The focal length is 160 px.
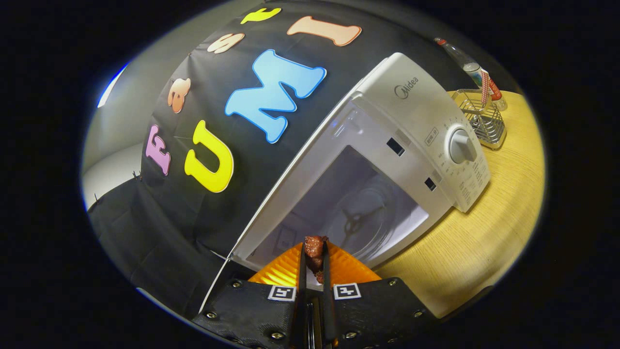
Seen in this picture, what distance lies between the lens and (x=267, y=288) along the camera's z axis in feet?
0.200

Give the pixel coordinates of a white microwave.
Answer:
[416, 121]

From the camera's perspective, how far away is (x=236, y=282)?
6.1 cm

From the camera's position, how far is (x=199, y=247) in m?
0.666

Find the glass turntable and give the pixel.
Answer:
(361, 223)

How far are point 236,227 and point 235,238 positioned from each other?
0.282ft

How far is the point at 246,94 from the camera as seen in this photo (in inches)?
18.05

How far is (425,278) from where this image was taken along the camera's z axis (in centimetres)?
13.4

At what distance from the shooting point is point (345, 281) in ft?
0.244

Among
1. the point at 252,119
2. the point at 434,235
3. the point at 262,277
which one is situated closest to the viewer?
the point at 262,277

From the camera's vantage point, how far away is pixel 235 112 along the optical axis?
1.609 feet

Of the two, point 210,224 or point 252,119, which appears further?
point 210,224

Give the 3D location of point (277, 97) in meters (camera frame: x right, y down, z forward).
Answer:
(-0.125, -0.325, 0.458)

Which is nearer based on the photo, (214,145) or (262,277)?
(262,277)

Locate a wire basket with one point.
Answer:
(479, 118)

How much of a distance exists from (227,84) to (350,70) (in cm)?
46.5

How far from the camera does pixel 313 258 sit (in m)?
0.109

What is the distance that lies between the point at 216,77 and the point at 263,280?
776 mm

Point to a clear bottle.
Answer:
(472, 65)

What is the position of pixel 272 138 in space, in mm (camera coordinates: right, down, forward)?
(-145, -169, 521)

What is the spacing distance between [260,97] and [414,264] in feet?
2.147

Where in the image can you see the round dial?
(461, 146)

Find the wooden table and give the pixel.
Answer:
(484, 243)
